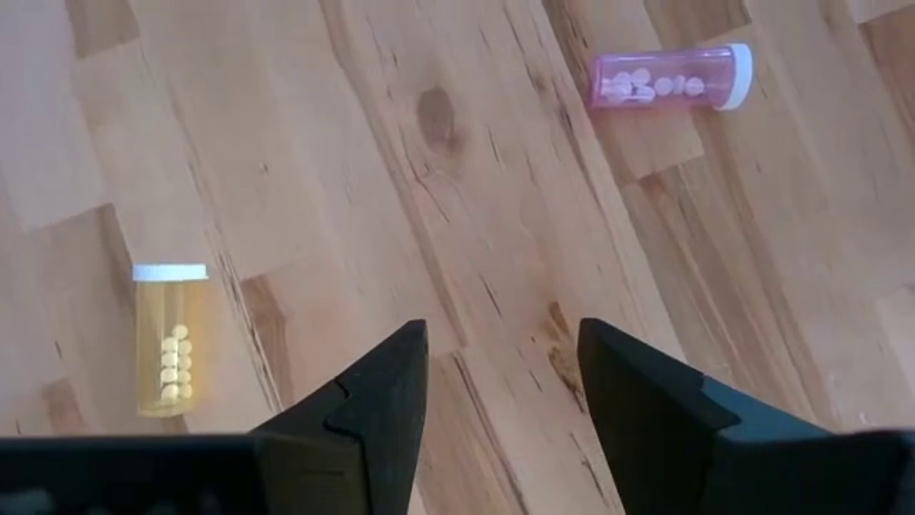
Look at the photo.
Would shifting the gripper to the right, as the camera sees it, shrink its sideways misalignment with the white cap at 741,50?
yes
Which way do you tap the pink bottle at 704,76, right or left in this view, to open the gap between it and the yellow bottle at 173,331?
right
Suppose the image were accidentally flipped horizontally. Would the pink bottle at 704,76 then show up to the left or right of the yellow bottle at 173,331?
left
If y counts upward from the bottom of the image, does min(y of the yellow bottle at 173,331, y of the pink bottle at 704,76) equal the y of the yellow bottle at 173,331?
yes
